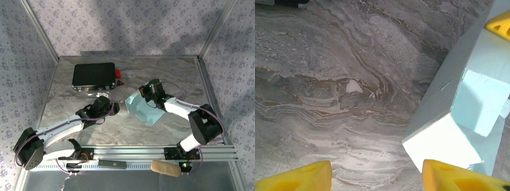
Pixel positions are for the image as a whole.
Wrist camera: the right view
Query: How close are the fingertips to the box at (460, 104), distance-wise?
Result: The box at (460, 104) sits 88 millimetres from the gripper's fingertips.
